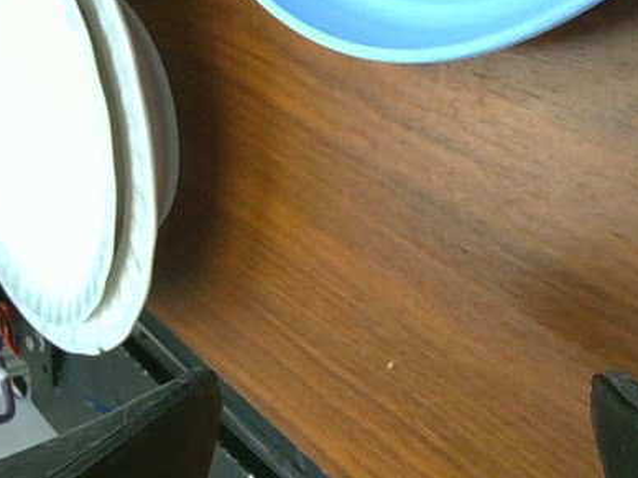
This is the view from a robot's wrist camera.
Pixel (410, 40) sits 16.0 cm from the camera.
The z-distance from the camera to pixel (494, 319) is 18.8 cm.
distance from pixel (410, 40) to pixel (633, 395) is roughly 9.7 cm
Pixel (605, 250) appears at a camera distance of 15.8 cm.
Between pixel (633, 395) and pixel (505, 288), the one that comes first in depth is pixel (633, 395).
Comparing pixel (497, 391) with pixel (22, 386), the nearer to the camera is pixel (497, 391).
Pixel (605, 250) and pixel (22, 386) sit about 46.2 cm from each other.
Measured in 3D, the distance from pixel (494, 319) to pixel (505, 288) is 1.1 cm.
